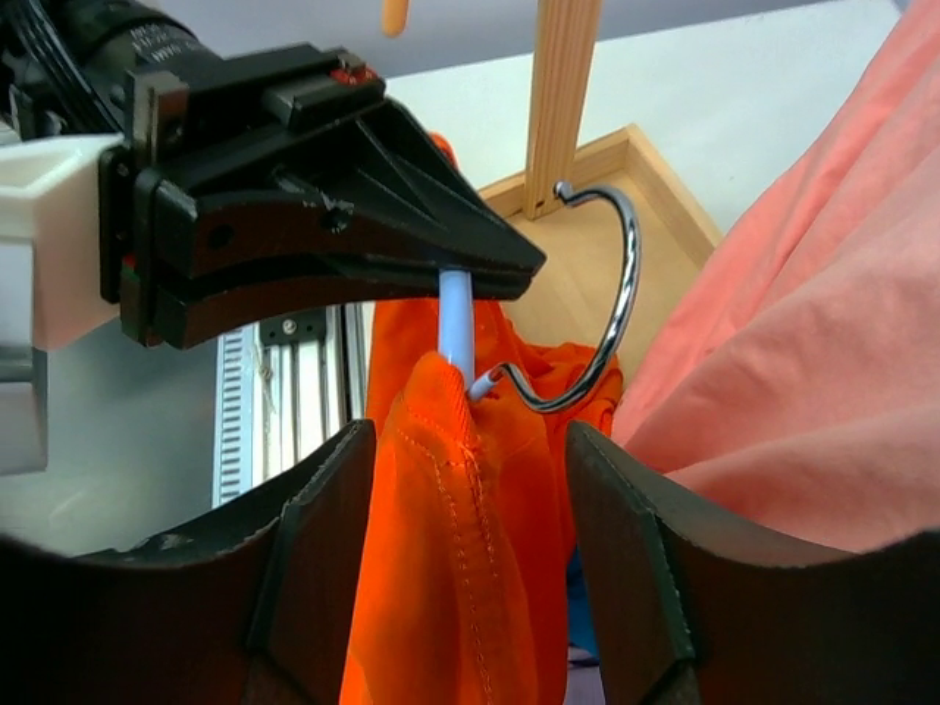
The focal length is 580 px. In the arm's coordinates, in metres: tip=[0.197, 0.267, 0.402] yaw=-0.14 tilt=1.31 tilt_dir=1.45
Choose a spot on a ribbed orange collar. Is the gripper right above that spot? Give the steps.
Ribbed orange collar: at (442, 545)
Going straight down, the gripper lands at: (469, 433)
Error right in the image: about -0.007 m
Error up in the image: about -0.027 m
Image right, in the arm's axes = (cos(yaw), sin(yaw)) = (cos(-0.14), sin(-0.14)) = (0.990, -0.140)
Image up, in the arm's axes = (-sin(yaw), cos(yaw)) = (0.140, 0.990)
Move = error right * image right + error up * image up = -0.007 * (0.990, -0.140) + (-0.027) * (0.140, 0.990) = (-0.011, -0.026) m
Target = tip + move = (0.197, 0.267) + (-0.011, -0.026) = (0.186, 0.241) m
Distance to move = sqrt((-0.011)^2 + (-0.026)^2) = 0.028 m
Lined up (within 0.02 m)? 0.028 >= 0.02, so no
